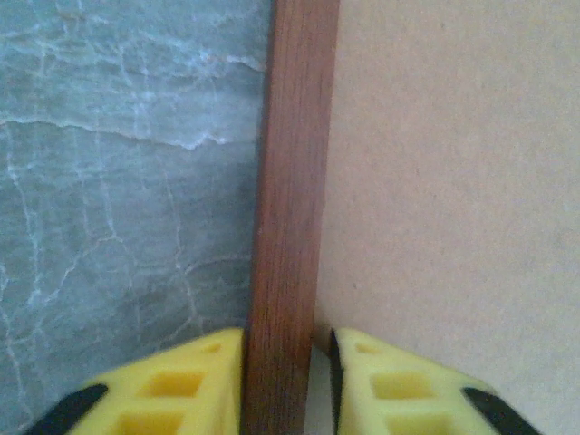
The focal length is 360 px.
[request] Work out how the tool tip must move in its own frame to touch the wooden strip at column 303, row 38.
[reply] Right by 0.003 meters; up by 0.074 meters; forward by 0.026 meters
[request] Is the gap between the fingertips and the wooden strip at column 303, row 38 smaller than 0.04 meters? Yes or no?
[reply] No
